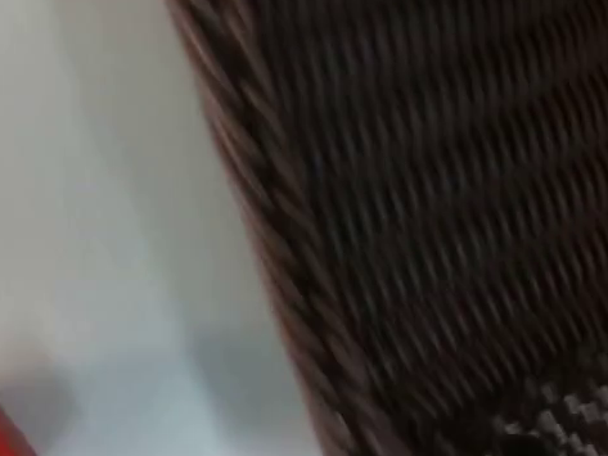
Which of the point at (x=580, y=49) and the point at (x=246, y=82) is the camera farther from?
The point at (x=580, y=49).
What distance separates the point at (x=296, y=75) from the camera?
~0.233 metres.
How far is the point at (x=373, y=360) from where the picture was taken?
~0.238 metres.
Tell me the distance between the point at (x=296, y=75) and the point at (x=246, y=82).
~0.062 metres.
Estimate the camera's range to the point at (x=118, y=23).
~0.228 metres.
If I'm looking through this camera, how far away is the point at (x=13, y=140)?
~0.218 metres.
